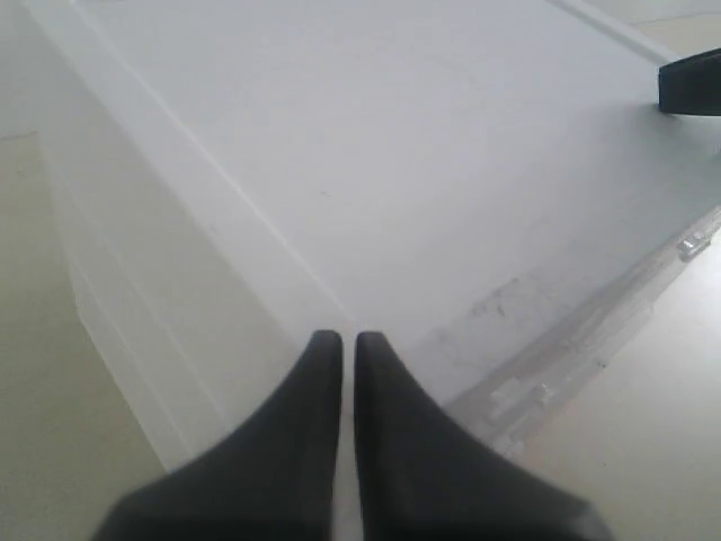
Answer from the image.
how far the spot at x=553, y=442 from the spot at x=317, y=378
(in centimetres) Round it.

38 cm

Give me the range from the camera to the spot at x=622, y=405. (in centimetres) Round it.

45 cm

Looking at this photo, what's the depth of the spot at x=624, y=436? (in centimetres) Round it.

43 cm

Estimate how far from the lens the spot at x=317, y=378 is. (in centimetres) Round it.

9 cm

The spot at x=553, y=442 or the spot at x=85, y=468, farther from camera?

the spot at x=553, y=442

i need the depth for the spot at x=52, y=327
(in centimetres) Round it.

41 cm

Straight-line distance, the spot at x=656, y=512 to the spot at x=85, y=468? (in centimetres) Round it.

38 cm

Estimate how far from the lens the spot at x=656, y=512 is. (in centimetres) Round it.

39 cm

